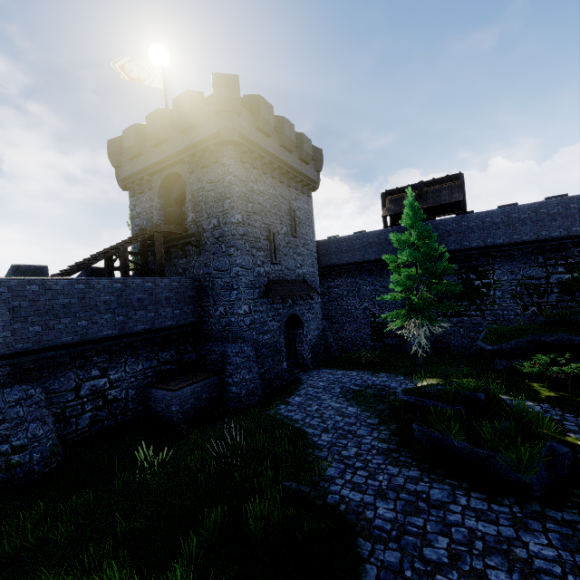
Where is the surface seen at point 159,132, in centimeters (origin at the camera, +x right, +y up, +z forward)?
(-769, 929, 1714)

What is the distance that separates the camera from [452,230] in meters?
22.1

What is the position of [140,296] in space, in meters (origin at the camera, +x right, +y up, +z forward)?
(-7.18, -0.33, 13.97)

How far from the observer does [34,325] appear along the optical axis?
10492mm

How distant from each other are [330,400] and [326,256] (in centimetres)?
1603

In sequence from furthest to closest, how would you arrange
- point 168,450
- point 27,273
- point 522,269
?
point 522,269
point 27,273
point 168,450

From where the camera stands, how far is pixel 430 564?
5359 millimetres

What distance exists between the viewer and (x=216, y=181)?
16.2 m

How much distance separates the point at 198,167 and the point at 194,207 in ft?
7.63

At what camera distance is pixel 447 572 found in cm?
516

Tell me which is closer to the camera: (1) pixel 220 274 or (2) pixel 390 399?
(2) pixel 390 399

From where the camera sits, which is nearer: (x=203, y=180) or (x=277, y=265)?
(x=203, y=180)

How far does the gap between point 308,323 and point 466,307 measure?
12.2 m

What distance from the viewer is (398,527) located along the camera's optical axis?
6246 mm

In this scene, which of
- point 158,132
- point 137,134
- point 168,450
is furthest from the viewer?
point 137,134

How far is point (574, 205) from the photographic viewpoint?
18.6m

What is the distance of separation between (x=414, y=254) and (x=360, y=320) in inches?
465

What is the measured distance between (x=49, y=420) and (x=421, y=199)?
87.5ft

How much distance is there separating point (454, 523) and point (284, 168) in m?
19.1

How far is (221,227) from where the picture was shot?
16.1 m

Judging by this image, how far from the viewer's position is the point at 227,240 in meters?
15.9

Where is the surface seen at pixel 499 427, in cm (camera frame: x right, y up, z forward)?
(590, -386, 816)

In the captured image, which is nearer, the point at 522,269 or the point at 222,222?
the point at 222,222
